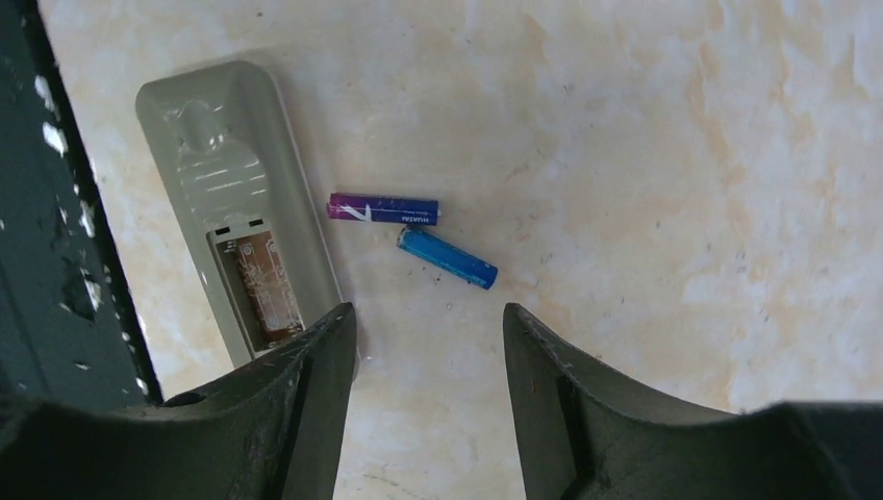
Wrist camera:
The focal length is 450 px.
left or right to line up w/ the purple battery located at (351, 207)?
left
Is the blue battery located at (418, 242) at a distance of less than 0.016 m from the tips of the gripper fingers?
no
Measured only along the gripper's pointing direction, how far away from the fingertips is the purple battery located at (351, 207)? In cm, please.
4.5 cm
